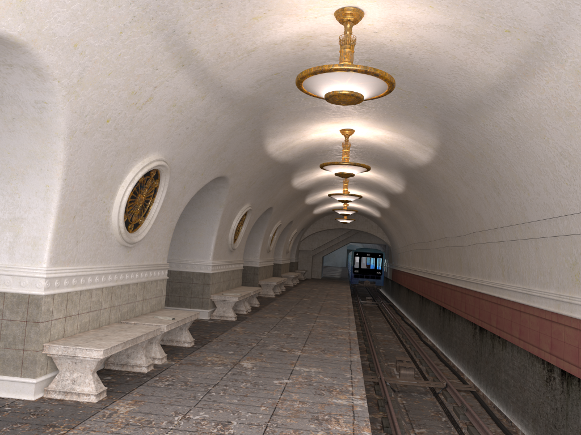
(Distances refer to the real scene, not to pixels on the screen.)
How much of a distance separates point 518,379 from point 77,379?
6635 millimetres

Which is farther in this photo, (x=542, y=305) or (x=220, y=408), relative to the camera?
(x=542, y=305)

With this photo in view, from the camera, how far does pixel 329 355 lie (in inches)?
302

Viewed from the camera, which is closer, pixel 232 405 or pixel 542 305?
pixel 232 405

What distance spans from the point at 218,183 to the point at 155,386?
16.8ft

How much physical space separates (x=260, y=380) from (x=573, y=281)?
3934mm

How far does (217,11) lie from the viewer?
4640 millimetres

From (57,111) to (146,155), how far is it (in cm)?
183

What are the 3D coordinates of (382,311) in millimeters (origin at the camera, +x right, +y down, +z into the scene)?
(4496, 4608, 24690)

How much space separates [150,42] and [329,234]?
2578 centimetres

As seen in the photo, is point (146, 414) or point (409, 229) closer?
point (146, 414)

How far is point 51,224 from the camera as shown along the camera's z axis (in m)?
4.81

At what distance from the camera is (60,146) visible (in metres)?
4.54

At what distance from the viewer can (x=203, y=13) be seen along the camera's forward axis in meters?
4.59

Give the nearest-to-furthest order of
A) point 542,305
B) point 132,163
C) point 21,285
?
point 21,285
point 132,163
point 542,305

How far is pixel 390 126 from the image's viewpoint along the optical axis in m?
9.08

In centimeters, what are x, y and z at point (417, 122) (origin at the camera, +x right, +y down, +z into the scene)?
(209, -157, 824)

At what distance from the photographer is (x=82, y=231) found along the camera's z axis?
5345 millimetres

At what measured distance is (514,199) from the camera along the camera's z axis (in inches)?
292

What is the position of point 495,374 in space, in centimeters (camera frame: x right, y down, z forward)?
(377, 289, 926)

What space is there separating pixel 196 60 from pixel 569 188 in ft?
14.3

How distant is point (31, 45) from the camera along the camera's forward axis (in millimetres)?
3551

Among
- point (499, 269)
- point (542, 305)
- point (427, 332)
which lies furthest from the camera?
point (427, 332)
